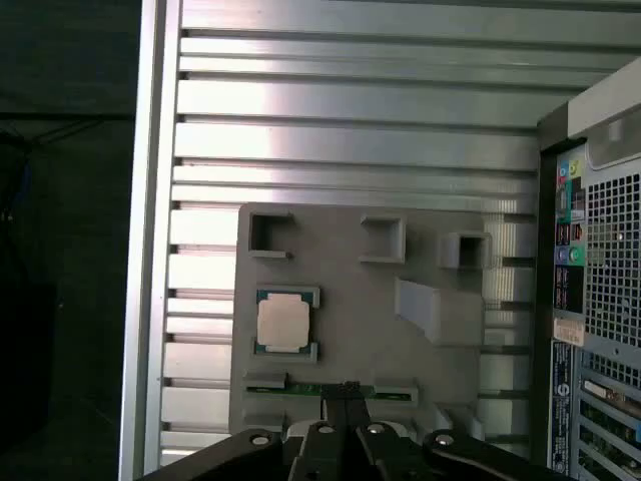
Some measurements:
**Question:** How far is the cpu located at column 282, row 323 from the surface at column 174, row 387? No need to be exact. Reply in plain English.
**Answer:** Approximately 12 cm.

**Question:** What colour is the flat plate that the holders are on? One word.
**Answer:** Grey

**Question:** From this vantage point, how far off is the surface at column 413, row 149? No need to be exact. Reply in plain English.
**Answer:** Maybe 36 cm.

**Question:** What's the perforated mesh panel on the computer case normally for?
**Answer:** It lets air flow through the case to keep the components cool.

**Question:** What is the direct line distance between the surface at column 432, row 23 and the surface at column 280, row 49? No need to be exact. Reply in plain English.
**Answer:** About 14 cm apart.

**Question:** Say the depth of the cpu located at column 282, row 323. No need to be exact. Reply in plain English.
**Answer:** It's roughly 33 cm from the lens.

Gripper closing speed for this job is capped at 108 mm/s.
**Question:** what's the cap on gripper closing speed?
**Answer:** 108 mm/s

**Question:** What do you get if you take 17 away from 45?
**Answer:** Taking 17 away from 45 leaves 28.

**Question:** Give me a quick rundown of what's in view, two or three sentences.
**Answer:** A grey fixture plate with several raised holders sits on a ribbed metal surface, holding a square processor chip and a thin green circuit stick. A computer case with its rear ports and vent grille showing is at the right edge. Black gripper parts come in at the bottom, and the area to the left is dark.

